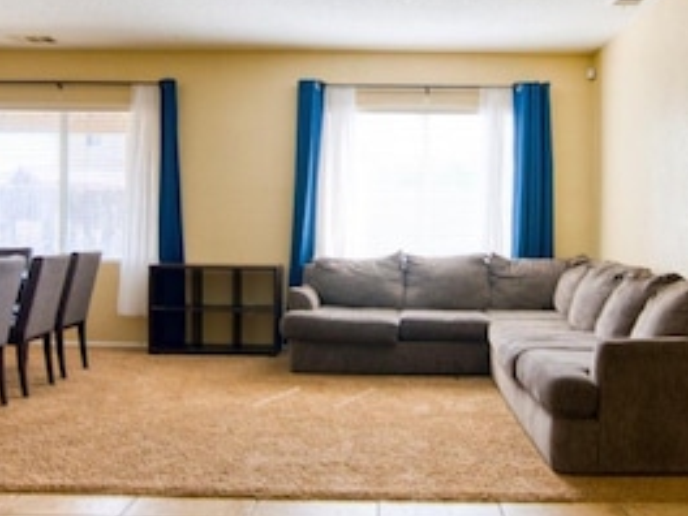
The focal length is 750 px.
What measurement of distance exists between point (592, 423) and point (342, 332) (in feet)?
7.70

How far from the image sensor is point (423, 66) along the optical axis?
20.6 feet

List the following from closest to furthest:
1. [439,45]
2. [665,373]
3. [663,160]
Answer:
[665,373] < [663,160] < [439,45]

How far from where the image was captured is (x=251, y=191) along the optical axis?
6460 mm

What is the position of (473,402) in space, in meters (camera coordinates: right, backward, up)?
(0.78, -4.49, -0.86)

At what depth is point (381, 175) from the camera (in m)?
6.37

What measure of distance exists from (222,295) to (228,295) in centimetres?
5

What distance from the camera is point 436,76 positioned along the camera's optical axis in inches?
247

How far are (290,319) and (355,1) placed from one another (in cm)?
221

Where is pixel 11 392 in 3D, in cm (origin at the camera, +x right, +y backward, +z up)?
(-200, -476, -81)

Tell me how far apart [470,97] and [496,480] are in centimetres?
387

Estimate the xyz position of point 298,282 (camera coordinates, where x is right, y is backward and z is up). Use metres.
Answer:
(-0.36, -6.30, -0.20)

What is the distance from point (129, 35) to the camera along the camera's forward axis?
231 inches

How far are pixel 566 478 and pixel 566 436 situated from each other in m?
0.17

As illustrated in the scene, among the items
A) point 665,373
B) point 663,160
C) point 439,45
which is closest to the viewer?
point 665,373

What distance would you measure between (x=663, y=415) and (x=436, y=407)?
4.80 feet

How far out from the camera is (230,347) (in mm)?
6233

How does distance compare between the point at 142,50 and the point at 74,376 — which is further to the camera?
the point at 142,50

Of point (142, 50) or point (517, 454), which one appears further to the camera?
point (142, 50)

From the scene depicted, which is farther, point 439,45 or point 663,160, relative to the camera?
point 439,45

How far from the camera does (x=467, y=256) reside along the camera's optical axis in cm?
598

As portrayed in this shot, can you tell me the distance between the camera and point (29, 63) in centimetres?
653

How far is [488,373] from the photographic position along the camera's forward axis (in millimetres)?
5255
